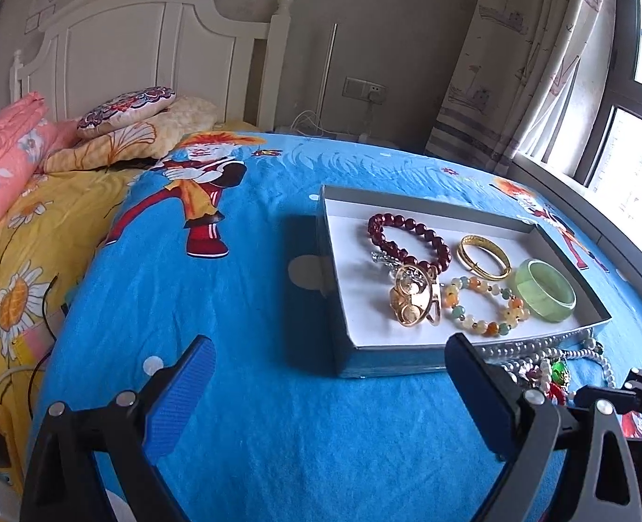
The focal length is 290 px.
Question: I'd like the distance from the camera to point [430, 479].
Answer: Somewhere near 10.7 centimeters.

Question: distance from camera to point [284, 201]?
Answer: It's 28.8 centimeters away.

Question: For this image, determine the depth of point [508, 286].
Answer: 23.5 centimeters, roughly.

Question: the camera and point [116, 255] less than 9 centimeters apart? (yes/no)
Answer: no

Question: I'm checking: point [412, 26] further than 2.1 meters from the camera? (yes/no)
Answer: no

